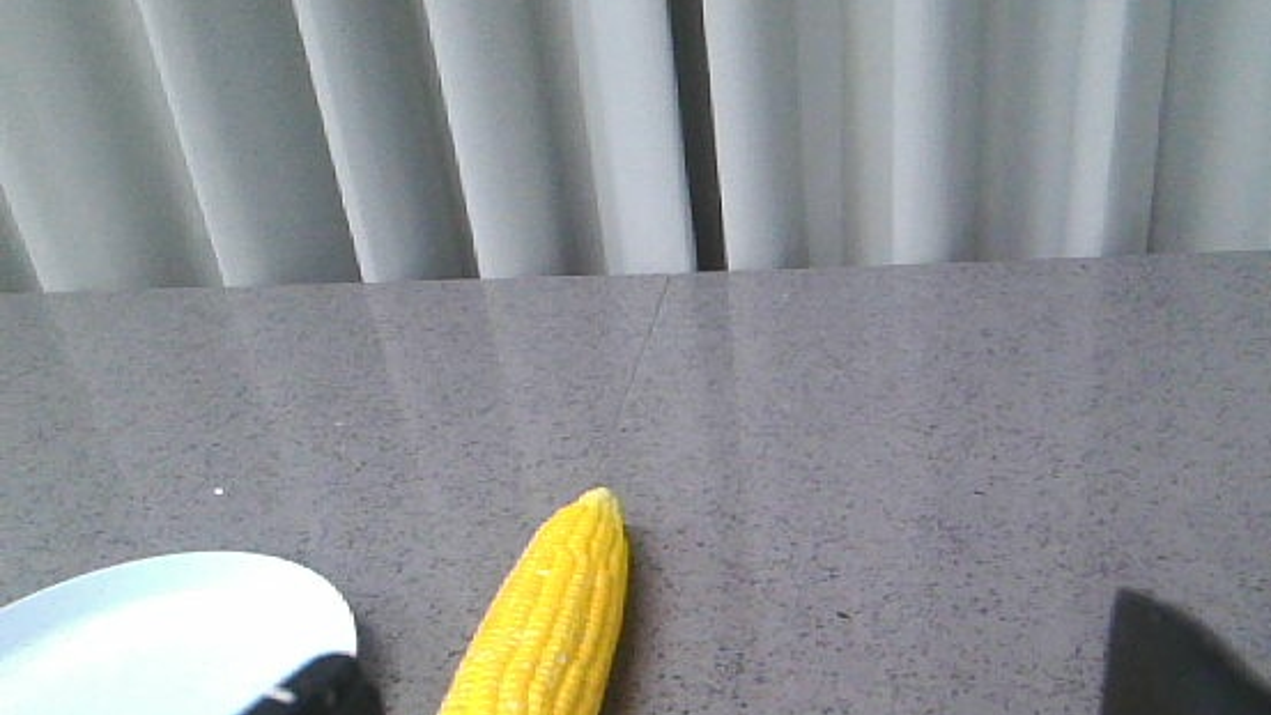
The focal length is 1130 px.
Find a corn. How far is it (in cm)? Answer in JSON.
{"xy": [534, 674], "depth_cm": 36.8}
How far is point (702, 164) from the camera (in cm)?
76.3
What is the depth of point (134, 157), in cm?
80.7
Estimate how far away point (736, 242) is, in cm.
78.3
